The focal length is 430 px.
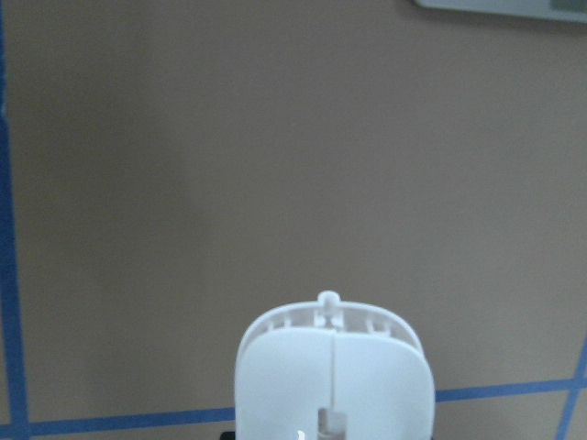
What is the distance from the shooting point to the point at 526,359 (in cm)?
35.0

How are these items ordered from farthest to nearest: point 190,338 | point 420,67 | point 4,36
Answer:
point 190,338 > point 420,67 > point 4,36

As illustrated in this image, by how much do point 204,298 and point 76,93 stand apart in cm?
14.4

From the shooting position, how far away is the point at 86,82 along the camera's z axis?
9.12 inches

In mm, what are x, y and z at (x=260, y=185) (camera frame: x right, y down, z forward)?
(-21, -23, 269)

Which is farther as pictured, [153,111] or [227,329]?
[227,329]

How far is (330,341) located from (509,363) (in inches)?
11.48

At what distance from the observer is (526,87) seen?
0.284m

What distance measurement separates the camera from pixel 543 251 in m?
0.324

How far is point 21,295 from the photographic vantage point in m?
0.259

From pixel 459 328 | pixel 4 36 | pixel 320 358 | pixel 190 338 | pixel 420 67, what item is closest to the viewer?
pixel 320 358

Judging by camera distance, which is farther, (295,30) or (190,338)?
(190,338)

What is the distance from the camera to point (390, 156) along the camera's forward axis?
278 mm

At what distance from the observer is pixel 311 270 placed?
11.48 inches

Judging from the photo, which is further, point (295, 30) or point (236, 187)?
point (236, 187)

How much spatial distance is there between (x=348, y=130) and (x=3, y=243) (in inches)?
8.57

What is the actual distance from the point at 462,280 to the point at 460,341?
5.2 cm

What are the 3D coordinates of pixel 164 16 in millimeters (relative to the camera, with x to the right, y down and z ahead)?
(-70, -111, 230)

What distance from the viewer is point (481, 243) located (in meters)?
0.311

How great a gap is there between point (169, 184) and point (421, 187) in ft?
0.541

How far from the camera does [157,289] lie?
274 millimetres

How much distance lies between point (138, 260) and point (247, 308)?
0.256 ft

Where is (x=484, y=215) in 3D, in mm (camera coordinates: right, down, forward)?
(137, -4, 305)
